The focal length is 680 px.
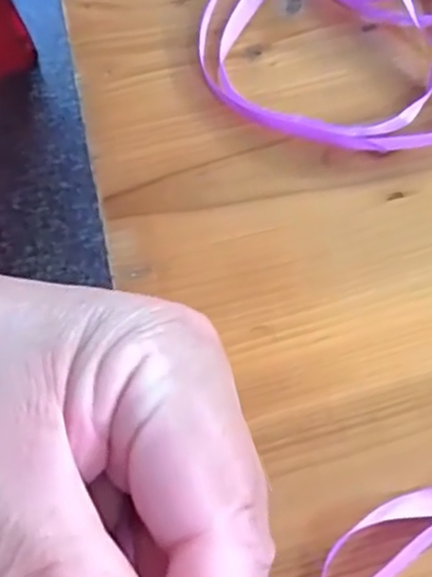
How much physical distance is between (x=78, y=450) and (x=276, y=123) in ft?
0.710

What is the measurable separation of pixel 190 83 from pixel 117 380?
0.767 ft

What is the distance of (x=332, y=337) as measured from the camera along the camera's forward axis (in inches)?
10.92

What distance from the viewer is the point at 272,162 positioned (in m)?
0.310

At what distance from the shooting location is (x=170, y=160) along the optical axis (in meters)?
0.313

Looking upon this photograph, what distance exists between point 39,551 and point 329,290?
0.192 meters

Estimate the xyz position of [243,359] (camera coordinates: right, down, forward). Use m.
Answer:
(0.012, 0.027, 0.277)

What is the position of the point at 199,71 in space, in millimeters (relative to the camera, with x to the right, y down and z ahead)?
(-8, -108, 333)

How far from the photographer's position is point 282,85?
325 mm

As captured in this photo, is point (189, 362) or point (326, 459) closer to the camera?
point (189, 362)

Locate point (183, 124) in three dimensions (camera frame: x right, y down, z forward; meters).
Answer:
(-0.015, -0.078, 0.321)

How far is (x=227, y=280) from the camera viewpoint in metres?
0.290

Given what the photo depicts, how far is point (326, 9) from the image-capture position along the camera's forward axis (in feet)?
1.120

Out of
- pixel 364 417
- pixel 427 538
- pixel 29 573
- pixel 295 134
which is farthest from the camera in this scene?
pixel 295 134

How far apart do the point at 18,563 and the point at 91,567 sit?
1.1 cm

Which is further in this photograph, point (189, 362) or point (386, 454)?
point (386, 454)

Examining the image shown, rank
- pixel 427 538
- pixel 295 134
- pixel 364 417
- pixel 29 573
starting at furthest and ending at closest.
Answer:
pixel 295 134, pixel 364 417, pixel 427 538, pixel 29 573

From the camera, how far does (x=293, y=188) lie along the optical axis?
0.997 ft

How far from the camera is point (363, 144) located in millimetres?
307

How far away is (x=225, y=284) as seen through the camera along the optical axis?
0.289 metres

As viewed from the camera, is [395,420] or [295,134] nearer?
[395,420]

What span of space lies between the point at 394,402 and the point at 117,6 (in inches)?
9.60
